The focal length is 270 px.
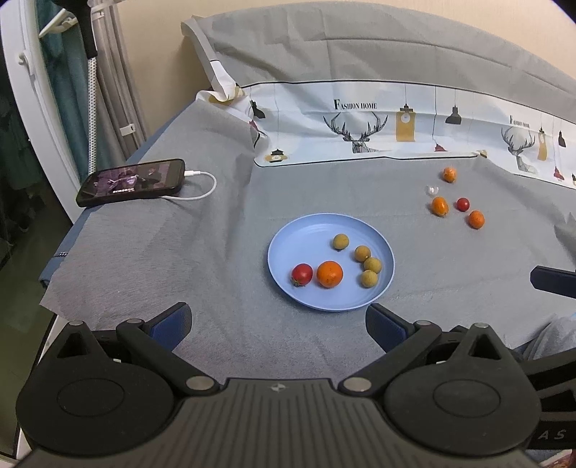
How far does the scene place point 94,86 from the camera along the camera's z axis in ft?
1.681

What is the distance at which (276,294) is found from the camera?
39.2 centimetres

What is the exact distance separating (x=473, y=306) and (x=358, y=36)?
711 mm

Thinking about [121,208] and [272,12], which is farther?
[272,12]

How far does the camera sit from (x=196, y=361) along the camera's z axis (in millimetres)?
254

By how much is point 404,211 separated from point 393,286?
0.662 feet

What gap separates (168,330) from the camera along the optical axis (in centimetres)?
11.1

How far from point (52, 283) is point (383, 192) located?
24.42 inches

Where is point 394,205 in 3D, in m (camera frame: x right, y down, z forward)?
(0.243, -0.075, 0.534)

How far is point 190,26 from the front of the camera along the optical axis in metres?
0.550

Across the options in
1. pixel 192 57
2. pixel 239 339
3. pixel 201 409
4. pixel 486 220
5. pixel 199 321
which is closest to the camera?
pixel 201 409

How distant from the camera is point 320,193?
0.575m

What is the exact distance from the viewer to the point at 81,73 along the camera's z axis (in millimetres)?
518

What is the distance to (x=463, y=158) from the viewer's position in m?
0.618

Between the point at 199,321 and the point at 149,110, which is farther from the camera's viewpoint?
the point at 149,110

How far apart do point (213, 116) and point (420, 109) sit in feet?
1.948

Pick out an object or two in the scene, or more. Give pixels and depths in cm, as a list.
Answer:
- light blue plate (288, 234): 46.4 cm
- red tomato (463, 204): 49.9 cm
- small white scrap (431, 189): 55.5 cm
- black phone (131, 183): 32.5 cm
- printed deer-pattern cloth (360, 122): 70.5 cm

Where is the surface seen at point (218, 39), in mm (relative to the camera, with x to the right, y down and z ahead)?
(-176, -568, 586)
